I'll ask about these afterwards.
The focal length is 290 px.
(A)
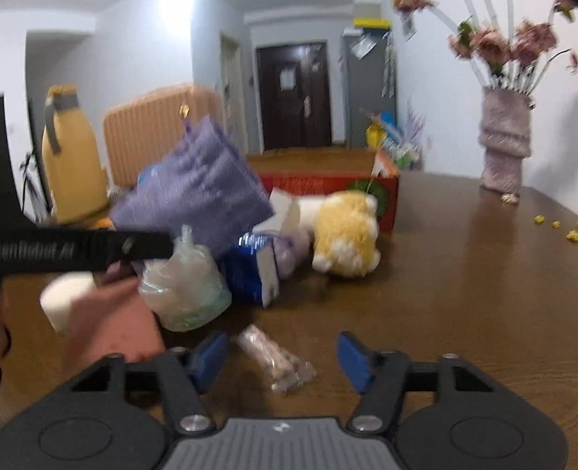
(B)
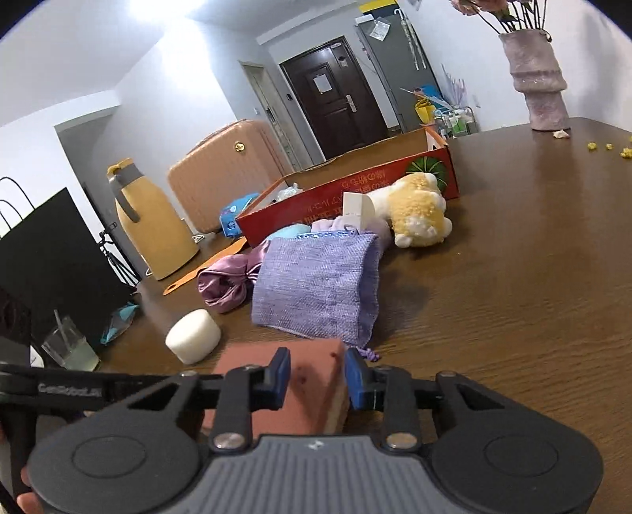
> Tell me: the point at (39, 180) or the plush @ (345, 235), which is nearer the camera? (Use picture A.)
the plush @ (345, 235)
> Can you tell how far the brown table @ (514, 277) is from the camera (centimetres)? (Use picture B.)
~18.9 cm
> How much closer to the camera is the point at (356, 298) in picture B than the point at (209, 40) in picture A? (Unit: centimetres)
249.2 cm
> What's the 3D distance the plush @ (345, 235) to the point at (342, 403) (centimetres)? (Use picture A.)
~13.3 cm
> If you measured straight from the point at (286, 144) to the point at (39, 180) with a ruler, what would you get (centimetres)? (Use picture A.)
~367.8 cm
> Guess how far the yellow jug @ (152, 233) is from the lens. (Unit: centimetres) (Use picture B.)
~59.5 cm
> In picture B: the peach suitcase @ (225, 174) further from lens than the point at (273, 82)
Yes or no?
no
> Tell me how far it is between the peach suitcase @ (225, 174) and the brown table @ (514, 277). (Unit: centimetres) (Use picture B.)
~66.5 cm
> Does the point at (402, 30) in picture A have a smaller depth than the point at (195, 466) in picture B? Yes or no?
no
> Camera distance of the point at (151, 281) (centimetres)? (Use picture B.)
~71.5 cm
